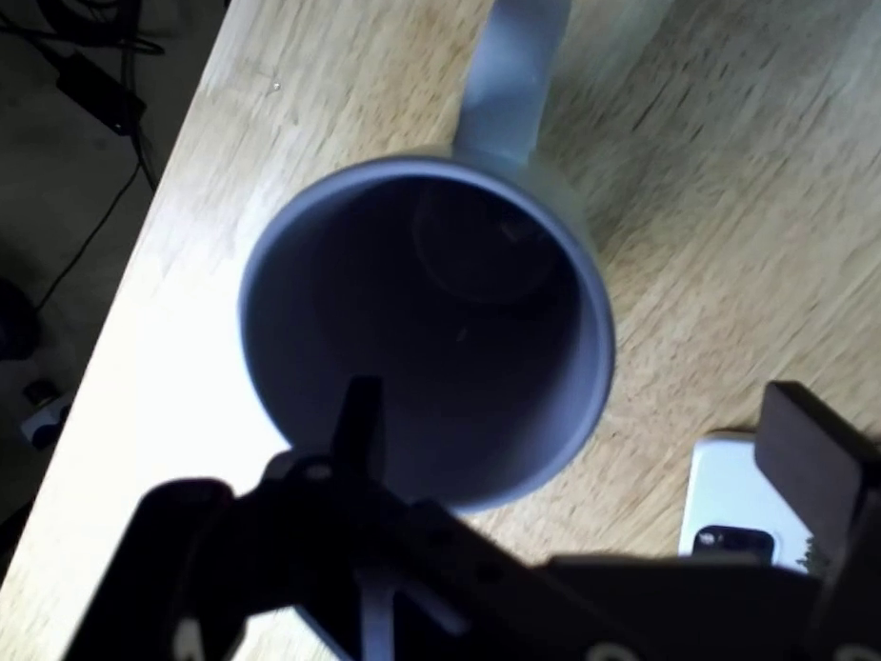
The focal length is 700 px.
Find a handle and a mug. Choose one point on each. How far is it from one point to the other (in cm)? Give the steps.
Handle: pixel (528, 19), depth ~ 15.0 cm
Mug: pixel (422, 281), depth ~ 26.6 cm
Difference across the image ~ 5.6 cm
Depth difference = 26.6 - 15.0 = 11.6 cm
Distance = sqrt(difference across the image**2 + depth difference**2) = sqrt(5.6**2 + 11.6**2) = 12.9 cm
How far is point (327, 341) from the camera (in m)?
0.193
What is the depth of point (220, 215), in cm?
29.1
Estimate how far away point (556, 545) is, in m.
0.318
